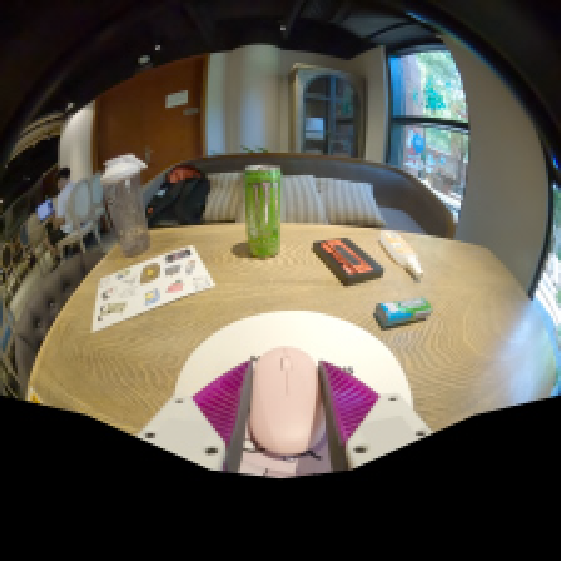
### will need to grip the tall green can, how wide is it
Tell me briefly.
Just about 5.1 cm.

### I'd like to know which is nearer the camera: the tall green can or the pale pink computer mouse. Tell me briefly.
The pale pink computer mouse is in front.

### How far does the dark bag lie from the point of view of this shot? Tell me briefly.
About 102.7 cm.

